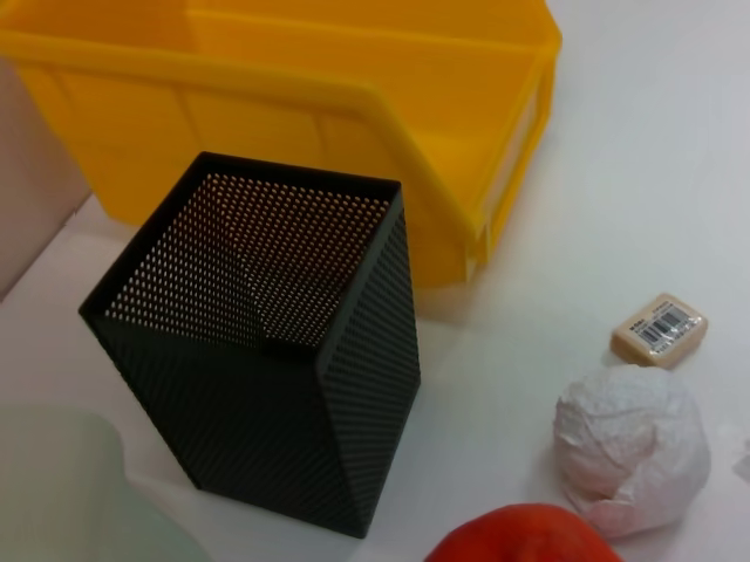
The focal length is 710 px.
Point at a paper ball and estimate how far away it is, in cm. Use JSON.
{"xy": [633, 445], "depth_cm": 22.8}
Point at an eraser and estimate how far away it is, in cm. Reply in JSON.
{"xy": [659, 329], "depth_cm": 28.7}
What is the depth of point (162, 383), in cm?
21.0
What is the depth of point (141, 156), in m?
0.321
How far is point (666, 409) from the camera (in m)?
0.230
